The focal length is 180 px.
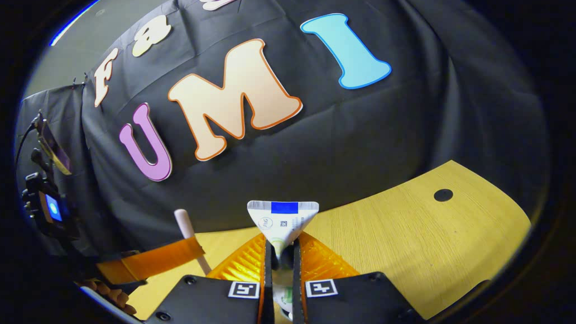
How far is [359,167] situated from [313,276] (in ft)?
1.42

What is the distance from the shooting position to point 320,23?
40.7 centimetres

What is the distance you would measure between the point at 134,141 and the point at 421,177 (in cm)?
98.4

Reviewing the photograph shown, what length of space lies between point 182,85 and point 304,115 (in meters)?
0.42

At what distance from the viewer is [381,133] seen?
437mm

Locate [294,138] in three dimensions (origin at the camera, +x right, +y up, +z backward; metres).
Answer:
(0.019, 0.071, -0.487)

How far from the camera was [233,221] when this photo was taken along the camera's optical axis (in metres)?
0.57

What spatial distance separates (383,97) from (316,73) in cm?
20.5

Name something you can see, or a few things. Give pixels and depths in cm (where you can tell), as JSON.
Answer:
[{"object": "toothbrush", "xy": [187, 229]}, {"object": "toothpaste", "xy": [283, 222], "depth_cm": 10.9}]

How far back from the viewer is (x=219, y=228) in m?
0.59

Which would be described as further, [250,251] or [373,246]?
[373,246]

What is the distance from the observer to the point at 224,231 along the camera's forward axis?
598 mm

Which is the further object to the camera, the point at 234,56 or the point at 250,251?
the point at 234,56

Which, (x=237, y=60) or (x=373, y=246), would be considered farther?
(x=237, y=60)

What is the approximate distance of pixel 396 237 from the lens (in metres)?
0.28

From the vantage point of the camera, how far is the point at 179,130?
0.50m

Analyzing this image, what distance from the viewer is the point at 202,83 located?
47.3 cm

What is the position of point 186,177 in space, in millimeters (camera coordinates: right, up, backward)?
(-351, -63, -555)
